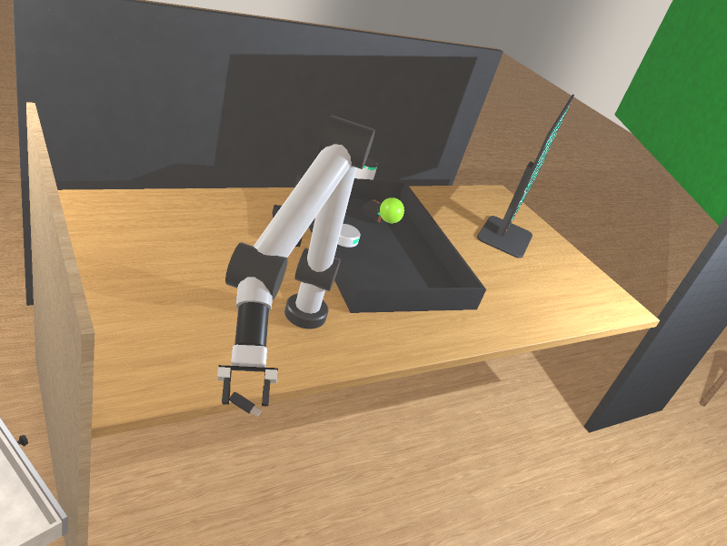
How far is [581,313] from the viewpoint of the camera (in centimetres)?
197.3

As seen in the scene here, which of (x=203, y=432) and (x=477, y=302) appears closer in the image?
(x=477, y=302)

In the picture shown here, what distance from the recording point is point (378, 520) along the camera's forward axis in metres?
1.957

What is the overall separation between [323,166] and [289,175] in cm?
130.5

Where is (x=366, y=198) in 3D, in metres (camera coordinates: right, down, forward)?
(0.011, -0.257, 2.206)

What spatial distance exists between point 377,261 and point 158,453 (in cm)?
88.9

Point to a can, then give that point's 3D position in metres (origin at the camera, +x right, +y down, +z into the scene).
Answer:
[348, 236], at (-0.045, -0.110, 1.907)

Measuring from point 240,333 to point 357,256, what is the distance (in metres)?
0.847

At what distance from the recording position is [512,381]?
8.744 feet

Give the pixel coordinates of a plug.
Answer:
(244, 404)

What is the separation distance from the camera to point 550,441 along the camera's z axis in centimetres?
243.4

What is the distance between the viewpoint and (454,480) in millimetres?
2162

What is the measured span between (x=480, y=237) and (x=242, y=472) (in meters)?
1.091

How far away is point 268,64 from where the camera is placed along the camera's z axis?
7.053ft

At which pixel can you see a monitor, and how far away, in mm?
[515, 233], 2279 mm

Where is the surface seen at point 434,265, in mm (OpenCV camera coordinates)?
(221, -24, 1970)

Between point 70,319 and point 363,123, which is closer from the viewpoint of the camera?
point 70,319

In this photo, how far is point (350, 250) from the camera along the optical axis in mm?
1910

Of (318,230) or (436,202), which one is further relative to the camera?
(436,202)

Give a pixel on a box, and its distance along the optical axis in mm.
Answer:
(373, 210), 2092 mm

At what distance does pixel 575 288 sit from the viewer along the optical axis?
2.093 meters
